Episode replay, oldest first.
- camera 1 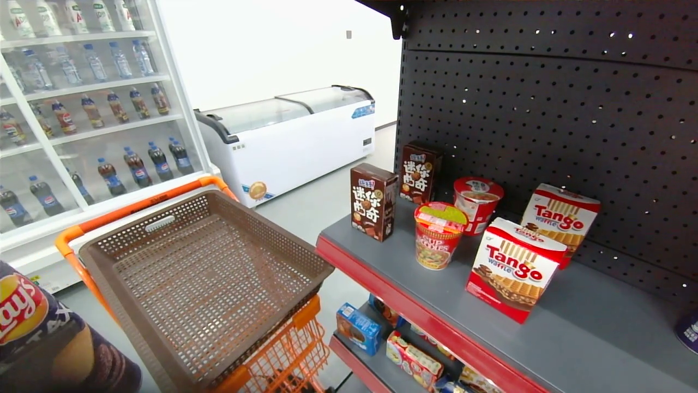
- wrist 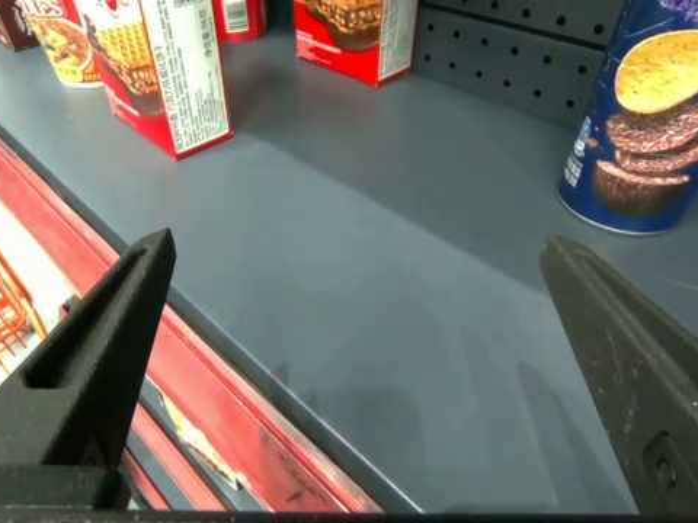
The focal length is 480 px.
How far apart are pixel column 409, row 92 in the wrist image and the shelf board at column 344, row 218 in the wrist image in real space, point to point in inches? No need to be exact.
6 in
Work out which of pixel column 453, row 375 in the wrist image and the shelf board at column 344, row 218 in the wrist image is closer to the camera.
Pixel column 453, row 375 in the wrist image
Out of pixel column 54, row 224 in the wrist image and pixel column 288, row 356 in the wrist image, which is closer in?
Pixel column 288, row 356 in the wrist image
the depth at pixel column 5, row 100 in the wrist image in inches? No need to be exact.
15 in
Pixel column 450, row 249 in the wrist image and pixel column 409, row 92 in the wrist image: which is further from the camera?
Pixel column 409, row 92 in the wrist image
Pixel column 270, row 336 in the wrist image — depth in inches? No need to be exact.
9 in
